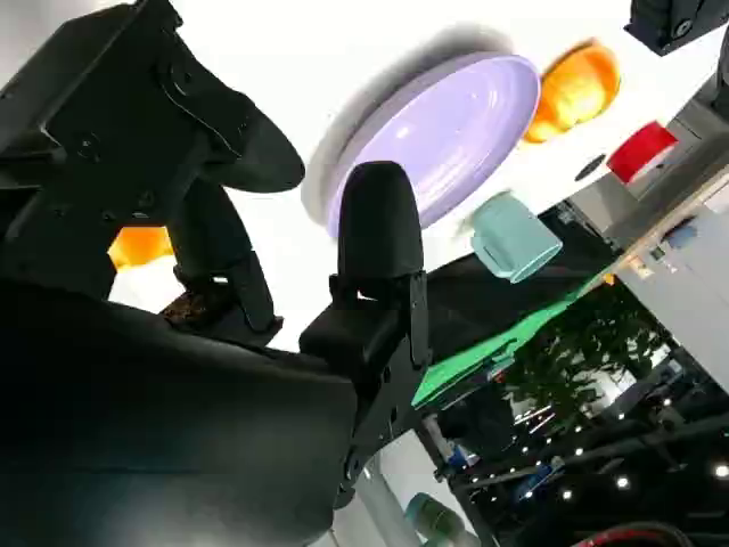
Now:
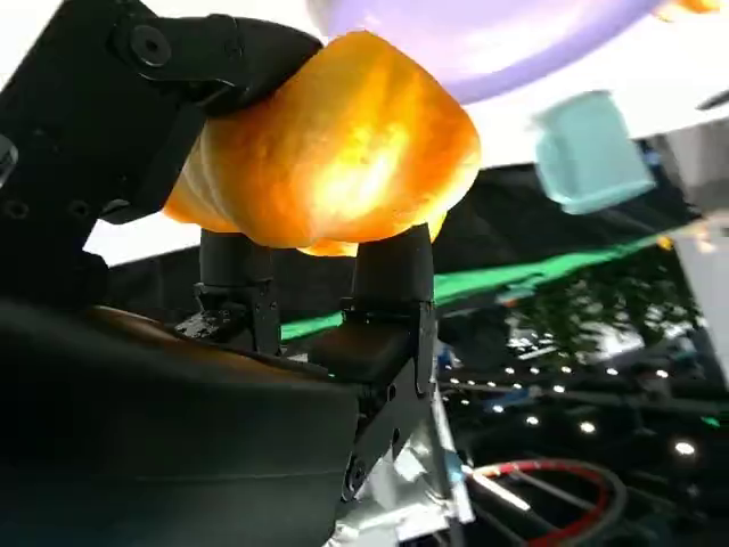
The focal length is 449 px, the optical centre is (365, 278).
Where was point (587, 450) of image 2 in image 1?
[632, 509]
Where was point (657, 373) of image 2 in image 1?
[664, 402]
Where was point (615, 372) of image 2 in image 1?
[623, 415]
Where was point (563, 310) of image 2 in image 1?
[550, 370]
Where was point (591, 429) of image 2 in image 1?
[626, 483]
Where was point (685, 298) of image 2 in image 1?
[651, 322]
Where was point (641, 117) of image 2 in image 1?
[539, 198]
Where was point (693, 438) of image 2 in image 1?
[725, 457]
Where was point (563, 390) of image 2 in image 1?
[583, 451]
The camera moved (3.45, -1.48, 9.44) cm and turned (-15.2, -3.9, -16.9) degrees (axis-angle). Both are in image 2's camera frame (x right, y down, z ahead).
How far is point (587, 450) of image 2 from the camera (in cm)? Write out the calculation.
Match in image 1: (632, 509)
Lens distortion: small
Corrected for the turn = (632, 509) rotated by (15.2, 3.9, 16.9) degrees = (584, 445)
Shift in y = 445 - 450 = -5 px, too small to triangulate
Depth by eye ≈ 416.3 cm
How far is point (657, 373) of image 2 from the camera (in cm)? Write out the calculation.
Match in image 1: (664, 402)
Lens distortion: small
Corrected for the turn = (664, 402) rotated by (15.2, 3.9, 16.9) degrees = (658, 368)
Shift in y = 368 - 373 = -5 px, too small to triangulate
Depth by eye ≈ 402.2 cm
